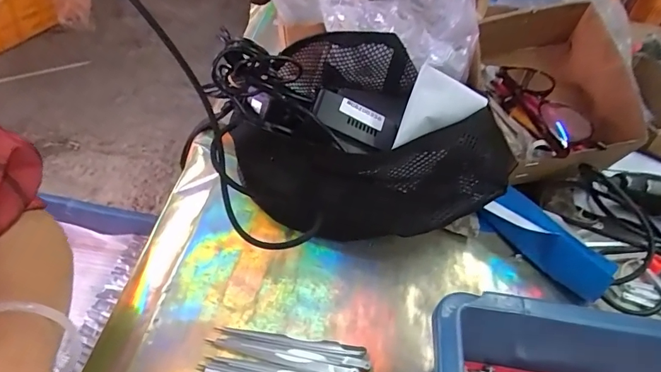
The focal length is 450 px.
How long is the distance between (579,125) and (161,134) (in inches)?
46.32

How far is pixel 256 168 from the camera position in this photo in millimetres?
370

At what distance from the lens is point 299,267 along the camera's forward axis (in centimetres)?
37.1

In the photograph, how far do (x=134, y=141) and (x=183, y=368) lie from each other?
43.79 inches

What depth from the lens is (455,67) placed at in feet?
1.290

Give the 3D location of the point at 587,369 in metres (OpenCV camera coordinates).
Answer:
(0.178, 0.128, 0.310)

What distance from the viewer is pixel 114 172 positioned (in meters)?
1.184

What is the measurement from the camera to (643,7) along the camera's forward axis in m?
1.060

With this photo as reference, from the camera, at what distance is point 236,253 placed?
37.3 centimetres

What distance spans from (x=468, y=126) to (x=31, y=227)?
31.7 cm

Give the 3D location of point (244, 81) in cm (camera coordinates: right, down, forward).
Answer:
(-7.7, -9.4, 40.0)

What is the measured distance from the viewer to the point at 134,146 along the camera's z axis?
1.269 metres

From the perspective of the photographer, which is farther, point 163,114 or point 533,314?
point 163,114

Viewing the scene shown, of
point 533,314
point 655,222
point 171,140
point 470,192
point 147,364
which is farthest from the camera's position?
point 171,140

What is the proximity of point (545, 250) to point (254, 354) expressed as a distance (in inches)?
9.74

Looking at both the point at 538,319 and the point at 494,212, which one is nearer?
the point at 538,319

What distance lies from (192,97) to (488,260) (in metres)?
1.370

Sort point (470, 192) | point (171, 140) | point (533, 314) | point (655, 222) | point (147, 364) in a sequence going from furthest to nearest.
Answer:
point (171, 140)
point (655, 222)
point (470, 192)
point (147, 364)
point (533, 314)

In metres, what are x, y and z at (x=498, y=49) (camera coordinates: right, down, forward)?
(0.179, -0.145, 0.474)

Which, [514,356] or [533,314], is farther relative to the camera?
[514,356]

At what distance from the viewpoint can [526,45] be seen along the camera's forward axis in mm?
475

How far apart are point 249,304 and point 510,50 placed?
374 millimetres

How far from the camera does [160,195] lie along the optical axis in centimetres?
114.1
